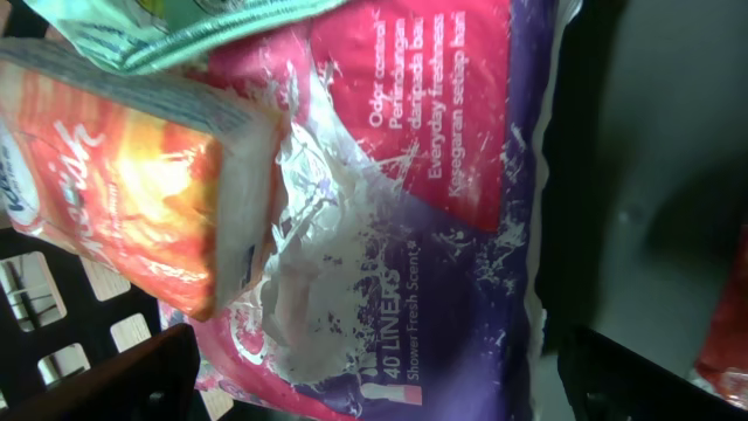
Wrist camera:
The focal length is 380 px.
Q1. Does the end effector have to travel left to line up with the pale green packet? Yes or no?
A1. Yes.

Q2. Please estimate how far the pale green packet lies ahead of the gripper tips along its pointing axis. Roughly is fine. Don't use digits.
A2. Two centimetres.

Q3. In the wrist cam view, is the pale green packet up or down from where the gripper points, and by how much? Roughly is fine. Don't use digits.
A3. Up by seven centimetres.

